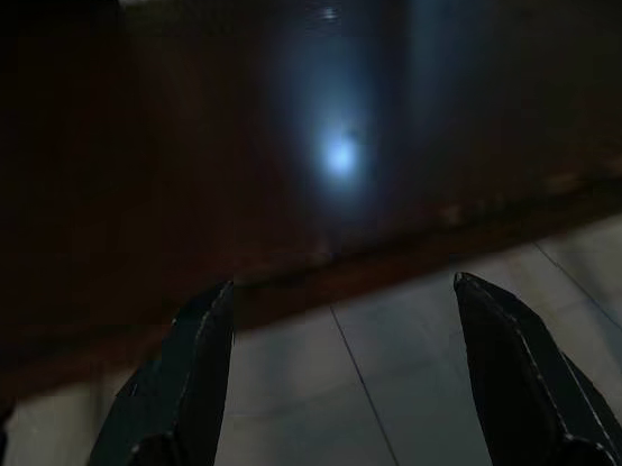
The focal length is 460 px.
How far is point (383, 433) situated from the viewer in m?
0.87

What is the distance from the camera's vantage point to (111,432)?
2.62 inches

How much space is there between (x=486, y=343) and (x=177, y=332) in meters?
0.06

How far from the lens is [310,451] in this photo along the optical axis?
850 mm

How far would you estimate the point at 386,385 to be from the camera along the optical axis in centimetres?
92.7

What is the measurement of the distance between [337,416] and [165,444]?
35.02 inches

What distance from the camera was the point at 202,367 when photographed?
0.08 meters

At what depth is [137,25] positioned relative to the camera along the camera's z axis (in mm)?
810

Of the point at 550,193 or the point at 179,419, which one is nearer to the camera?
the point at 179,419

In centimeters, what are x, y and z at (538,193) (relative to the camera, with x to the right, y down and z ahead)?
(13.1, -2.3, 26.4)

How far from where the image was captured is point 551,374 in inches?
2.96

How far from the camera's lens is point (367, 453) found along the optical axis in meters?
0.84

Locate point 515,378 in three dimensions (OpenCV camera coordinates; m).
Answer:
(0.036, 0.026, 0.080)

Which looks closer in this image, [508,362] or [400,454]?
[508,362]

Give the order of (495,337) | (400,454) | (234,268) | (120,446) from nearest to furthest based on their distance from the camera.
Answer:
(120,446)
(495,337)
(234,268)
(400,454)

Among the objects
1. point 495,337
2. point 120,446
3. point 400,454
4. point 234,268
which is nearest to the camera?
point 120,446

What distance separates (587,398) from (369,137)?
268 mm

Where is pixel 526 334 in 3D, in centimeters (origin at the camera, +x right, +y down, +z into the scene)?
(3.9, 1.8, 8.3)

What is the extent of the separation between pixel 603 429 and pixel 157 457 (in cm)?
6.6

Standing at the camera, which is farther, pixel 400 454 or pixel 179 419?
pixel 400 454

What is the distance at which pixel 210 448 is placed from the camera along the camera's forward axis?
0.09m

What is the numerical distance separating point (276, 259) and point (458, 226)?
0.10m
